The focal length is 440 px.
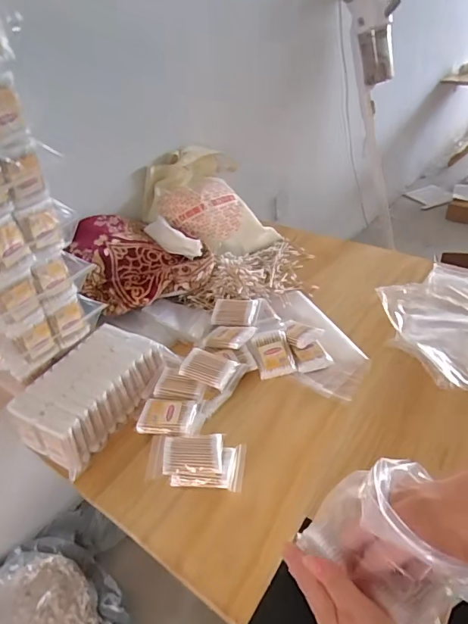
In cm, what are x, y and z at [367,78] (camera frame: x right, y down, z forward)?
(41.4, -72.3, 136.3)

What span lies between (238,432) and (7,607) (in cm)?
62.6

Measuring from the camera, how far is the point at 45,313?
2.075ft

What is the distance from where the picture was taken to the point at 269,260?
0.976m

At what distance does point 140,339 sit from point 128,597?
62.6 cm

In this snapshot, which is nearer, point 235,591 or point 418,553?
point 418,553

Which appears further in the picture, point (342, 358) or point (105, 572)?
point (105, 572)

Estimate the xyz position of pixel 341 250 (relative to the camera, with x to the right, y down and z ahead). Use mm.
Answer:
(247, -143, 1017)

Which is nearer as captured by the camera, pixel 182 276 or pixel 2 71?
pixel 2 71

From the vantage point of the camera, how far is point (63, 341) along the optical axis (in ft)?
2.202

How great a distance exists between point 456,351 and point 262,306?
1.087 feet

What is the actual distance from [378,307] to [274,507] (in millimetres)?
467

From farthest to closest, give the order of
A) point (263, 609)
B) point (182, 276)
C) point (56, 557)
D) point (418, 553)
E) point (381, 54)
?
point (381, 54), point (56, 557), point (182, 276), point (263, 609), point (418, 553)

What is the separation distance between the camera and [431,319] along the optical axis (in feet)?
2.495

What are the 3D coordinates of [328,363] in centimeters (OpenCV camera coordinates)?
(15.0, 8.1, 70.2)

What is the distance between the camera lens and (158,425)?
603mm

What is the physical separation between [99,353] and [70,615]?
0.531 m

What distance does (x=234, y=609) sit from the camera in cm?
45.1

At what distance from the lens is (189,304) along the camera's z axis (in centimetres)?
84.9

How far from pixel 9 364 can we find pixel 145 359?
187mm

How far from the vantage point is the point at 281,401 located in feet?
2.148

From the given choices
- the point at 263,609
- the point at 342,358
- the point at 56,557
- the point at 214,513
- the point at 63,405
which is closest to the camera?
the point at 263,609

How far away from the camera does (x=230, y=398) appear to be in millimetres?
655
